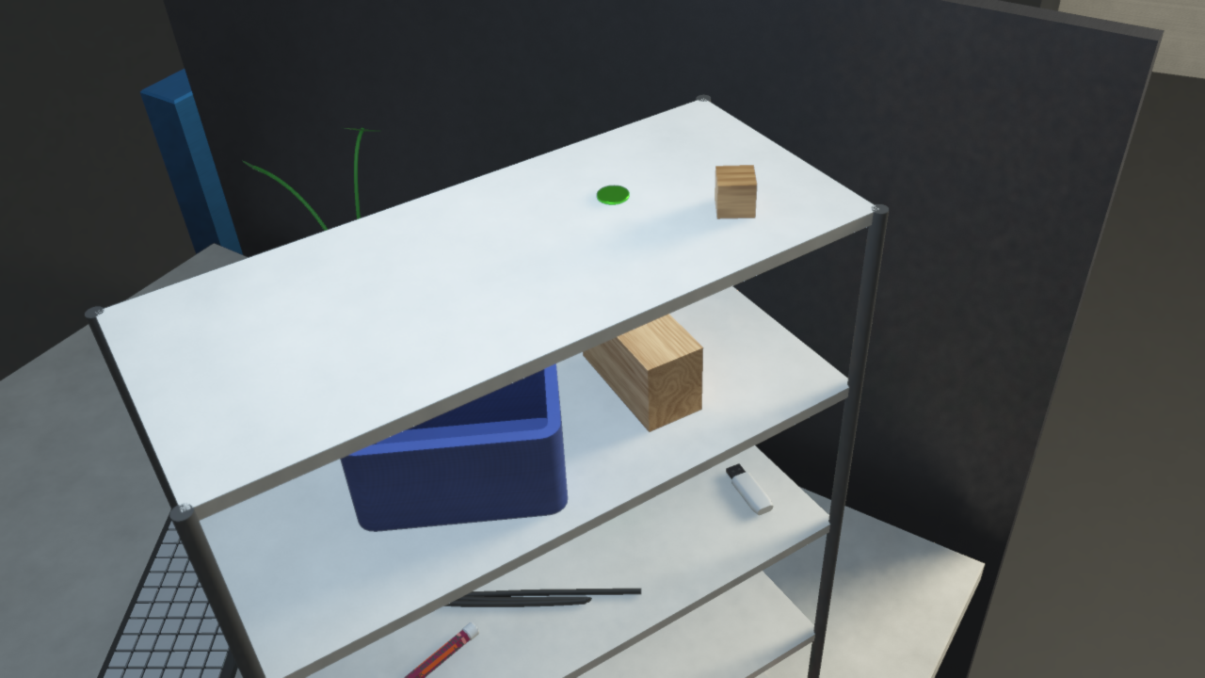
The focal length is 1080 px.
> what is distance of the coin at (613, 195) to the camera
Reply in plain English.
Somewhere near 64.2 cm.
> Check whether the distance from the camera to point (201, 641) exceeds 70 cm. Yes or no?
yes
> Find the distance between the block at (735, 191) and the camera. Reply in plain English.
60.9 cm, roughly.
